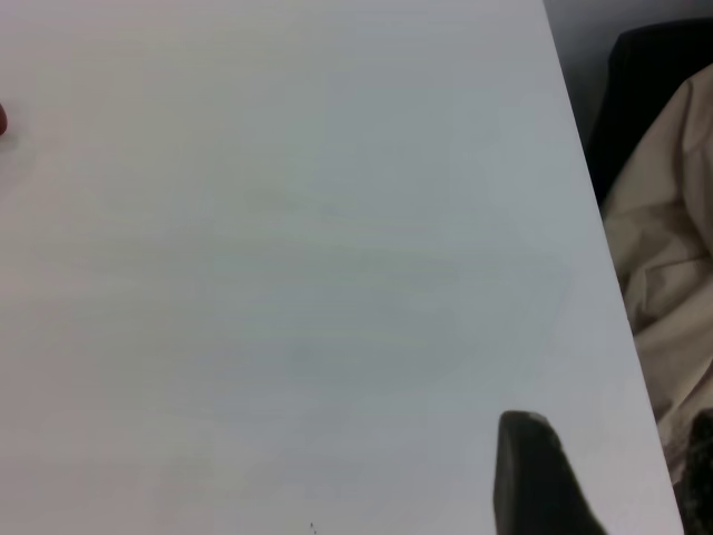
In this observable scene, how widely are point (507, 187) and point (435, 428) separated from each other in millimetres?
215

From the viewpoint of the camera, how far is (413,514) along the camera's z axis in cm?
41.7

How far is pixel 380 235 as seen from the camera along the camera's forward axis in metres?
0.520

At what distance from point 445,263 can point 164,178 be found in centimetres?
22.8

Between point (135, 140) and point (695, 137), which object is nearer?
point (135, 140)

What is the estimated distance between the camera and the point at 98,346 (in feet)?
1.500

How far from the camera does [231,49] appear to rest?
608 millimetres

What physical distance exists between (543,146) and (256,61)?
260 millimetres

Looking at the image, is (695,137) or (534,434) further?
(695,137)

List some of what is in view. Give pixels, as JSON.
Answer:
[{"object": "cup", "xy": [3, 119]}]

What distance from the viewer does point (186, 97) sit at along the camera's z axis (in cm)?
57.5

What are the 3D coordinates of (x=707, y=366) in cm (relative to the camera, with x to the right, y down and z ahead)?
(32.5, 8.5, 62.3)

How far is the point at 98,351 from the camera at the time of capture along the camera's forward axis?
455 millimetres

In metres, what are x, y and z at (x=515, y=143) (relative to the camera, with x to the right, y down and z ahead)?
(0.140, -0.111, 0.579)

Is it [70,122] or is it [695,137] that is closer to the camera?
[70,122]

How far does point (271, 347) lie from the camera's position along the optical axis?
0.466 m

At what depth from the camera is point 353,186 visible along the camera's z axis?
0.542 meters

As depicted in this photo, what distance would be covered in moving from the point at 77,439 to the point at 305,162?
0.267 metres
